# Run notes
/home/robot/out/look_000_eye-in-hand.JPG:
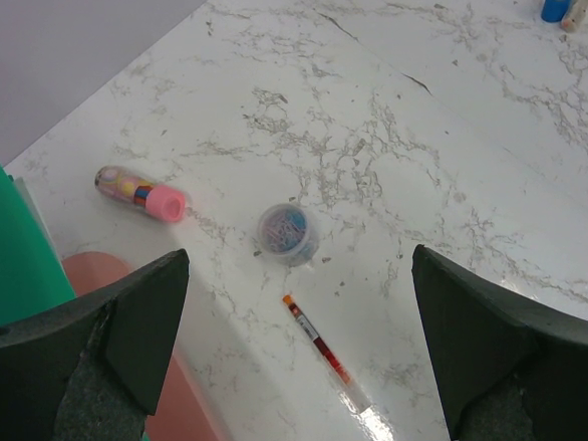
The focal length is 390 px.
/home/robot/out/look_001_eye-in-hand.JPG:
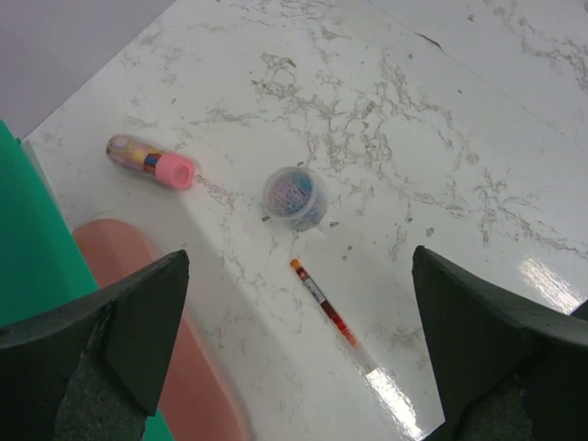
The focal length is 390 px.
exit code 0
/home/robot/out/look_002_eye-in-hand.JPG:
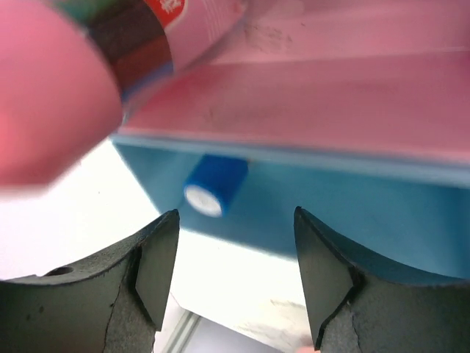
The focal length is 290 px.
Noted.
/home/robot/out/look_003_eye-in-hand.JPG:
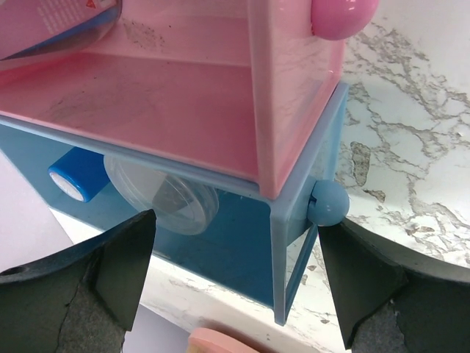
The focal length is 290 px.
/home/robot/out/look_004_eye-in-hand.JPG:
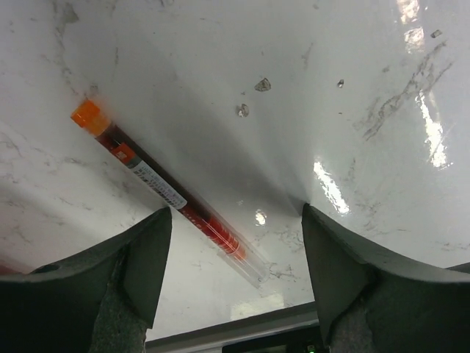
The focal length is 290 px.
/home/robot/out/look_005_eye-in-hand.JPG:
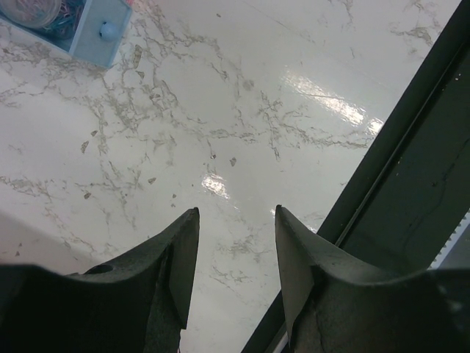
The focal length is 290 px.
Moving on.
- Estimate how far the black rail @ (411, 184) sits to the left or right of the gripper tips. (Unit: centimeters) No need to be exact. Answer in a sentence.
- I'd say 22 centimetres right.
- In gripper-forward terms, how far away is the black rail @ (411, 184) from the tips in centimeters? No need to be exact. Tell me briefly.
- 14 centimetres forward.
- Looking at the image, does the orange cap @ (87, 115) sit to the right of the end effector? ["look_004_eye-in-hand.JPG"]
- Nope.
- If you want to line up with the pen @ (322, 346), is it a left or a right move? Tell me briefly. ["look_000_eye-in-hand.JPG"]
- Right, judging by the image.
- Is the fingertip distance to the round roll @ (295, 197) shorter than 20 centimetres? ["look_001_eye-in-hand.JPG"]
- Nope.
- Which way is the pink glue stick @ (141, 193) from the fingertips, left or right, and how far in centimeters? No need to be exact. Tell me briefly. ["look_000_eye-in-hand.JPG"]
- 20 centimetres left, roughly.
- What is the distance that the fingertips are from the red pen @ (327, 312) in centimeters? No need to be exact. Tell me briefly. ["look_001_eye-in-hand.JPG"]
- 28 centimetres away.
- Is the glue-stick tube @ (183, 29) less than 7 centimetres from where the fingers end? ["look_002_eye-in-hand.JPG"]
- Nope.
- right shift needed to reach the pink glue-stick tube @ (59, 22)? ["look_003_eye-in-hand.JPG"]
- Nope.
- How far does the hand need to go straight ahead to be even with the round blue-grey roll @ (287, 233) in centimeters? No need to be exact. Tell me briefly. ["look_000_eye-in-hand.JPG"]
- About 17 centimetres, forward only.
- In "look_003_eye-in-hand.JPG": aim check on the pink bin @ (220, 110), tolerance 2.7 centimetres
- Nope.
